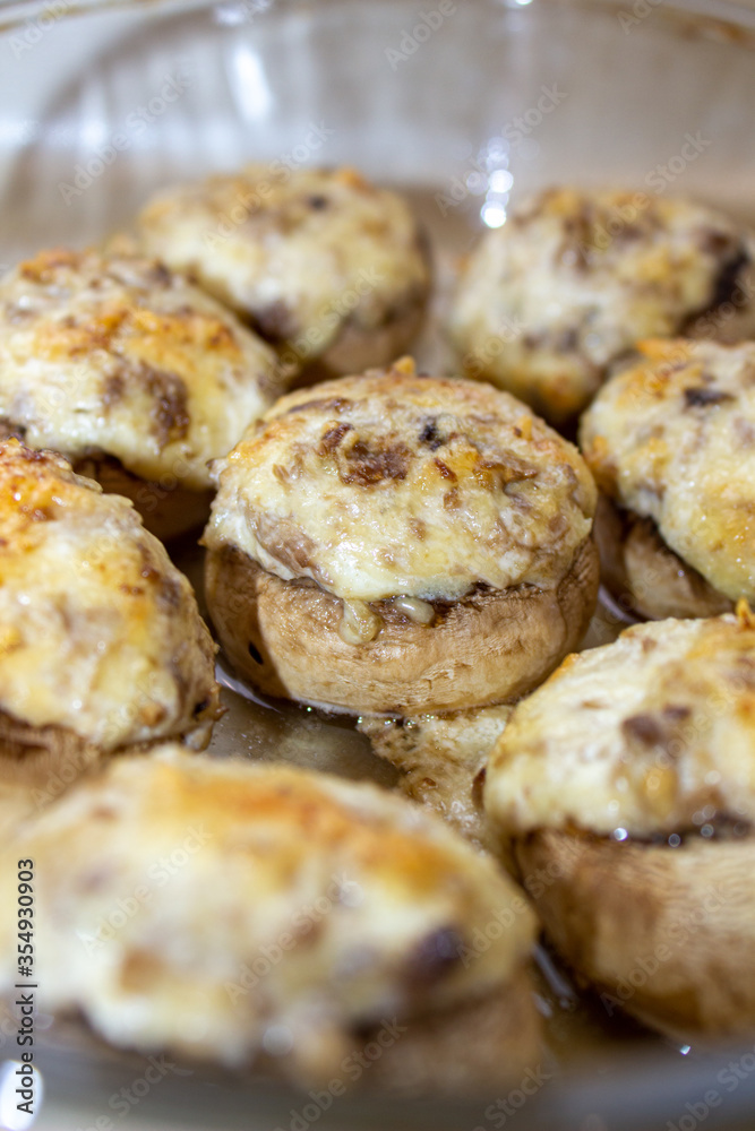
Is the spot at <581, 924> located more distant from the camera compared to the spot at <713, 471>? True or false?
False.
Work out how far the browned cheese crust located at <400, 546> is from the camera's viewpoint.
~7.4 in.
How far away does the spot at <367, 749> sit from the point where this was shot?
~7.9 in.
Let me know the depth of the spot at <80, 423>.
~8.2 in.
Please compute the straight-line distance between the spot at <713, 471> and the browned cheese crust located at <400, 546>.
~1.7 in.
